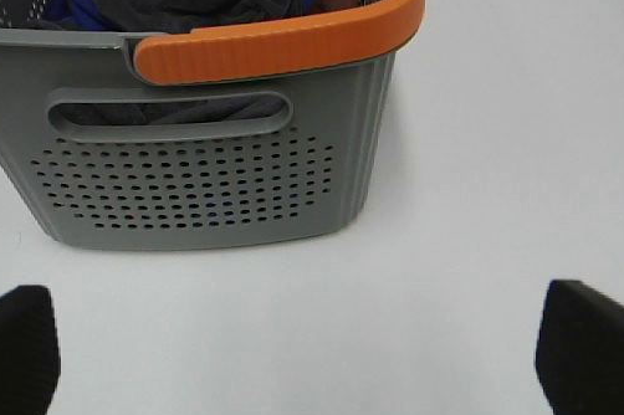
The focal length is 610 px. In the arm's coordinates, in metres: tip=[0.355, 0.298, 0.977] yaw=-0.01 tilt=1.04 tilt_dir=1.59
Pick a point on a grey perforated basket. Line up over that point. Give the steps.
Grey perforated basket: at (215, 167)
Where the gripper would land: below the image
Error right in the image: about -0.049 m
Error up in the image: about 0.165 m
Image right, in the arm's axes = (cos(yaw), sin(yaw)) = (cos(-0.01), sin(-0.01)) = (1.000, -0.010)
Image up, in the arm's axes = (-sin(yaw), cos(yaw)) = (0.010, 1.000)
Move = error right * image right + error up * image up = -0.049 * (1.000, -0.010) + 0.165 * (0.010, 1.000) = (-0.047, 0.165) m
Goal = tip + move = (0.355, 0.298) + (-0.047, 0.165) = (0.308, 0.463) m
Distance to move = sqrt((-0.047)^2 + 0.165^2) = 0.172 m
Lined up to begin with (within 0.02 m)? 0.172 >= 0.02, so no
